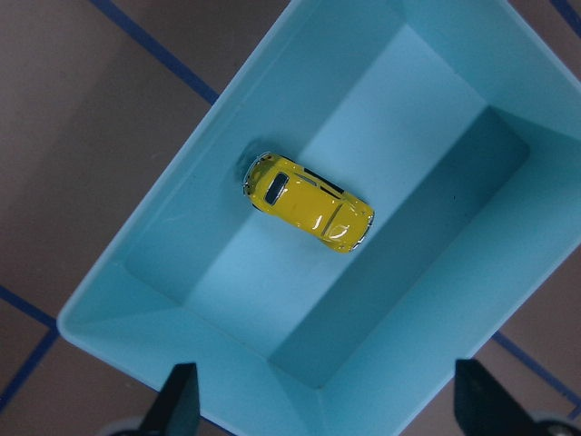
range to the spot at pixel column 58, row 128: 32.9cm
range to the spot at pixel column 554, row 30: 33.8cm
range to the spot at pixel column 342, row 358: 40.1cm
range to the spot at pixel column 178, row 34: 31.8cm
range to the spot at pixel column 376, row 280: 38.4cm
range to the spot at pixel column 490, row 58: 29.2cm
